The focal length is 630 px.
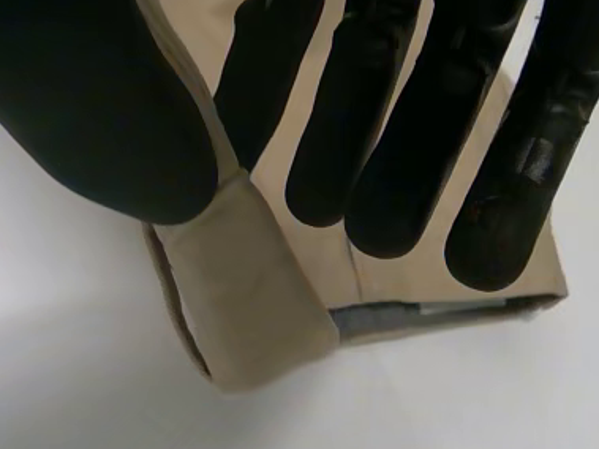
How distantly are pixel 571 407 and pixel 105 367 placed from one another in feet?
0.939

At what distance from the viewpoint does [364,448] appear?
11.53 inches

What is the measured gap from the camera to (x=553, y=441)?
359 millimetres

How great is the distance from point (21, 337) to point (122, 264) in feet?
0.176

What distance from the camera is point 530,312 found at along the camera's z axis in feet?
1.317

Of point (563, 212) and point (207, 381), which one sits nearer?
point (207, 381)

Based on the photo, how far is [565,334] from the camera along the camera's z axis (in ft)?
1.342

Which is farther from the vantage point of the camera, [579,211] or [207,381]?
[579,211]

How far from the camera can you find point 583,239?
47.8 cm

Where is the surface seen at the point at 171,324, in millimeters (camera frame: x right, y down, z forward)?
(-57, 45, 274)

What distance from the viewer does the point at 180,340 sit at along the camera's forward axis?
0.888 ft

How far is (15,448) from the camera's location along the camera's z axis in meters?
0.221

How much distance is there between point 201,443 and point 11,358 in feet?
0.272

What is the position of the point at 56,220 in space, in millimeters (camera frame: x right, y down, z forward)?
(-105, -2, 268)

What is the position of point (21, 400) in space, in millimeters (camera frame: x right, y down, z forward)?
(-105, 66, 229)

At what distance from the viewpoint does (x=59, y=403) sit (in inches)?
9.25

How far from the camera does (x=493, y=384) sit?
14.01 inches

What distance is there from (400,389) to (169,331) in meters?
0.126

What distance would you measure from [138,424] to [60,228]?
0.090 meters

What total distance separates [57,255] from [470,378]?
0.229 meters
